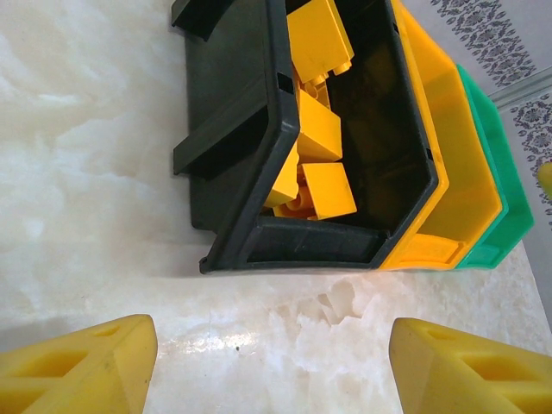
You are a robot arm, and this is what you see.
Is the black bin at 233,112 less than 0.1 m away from the gripper tips or not?
Options: No | Yes
Answer:
Yes
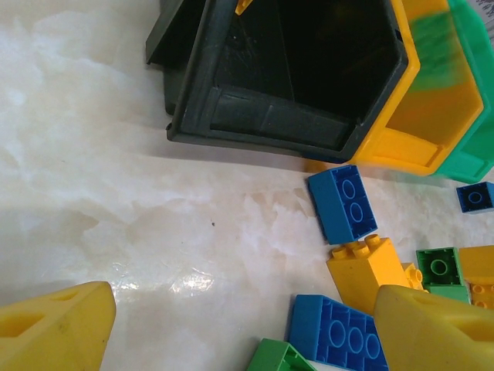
Is the faint sheen at 185,282 less than 0.027 m away from the gripper tips or not?
Options: No | Yes
Answer:
No
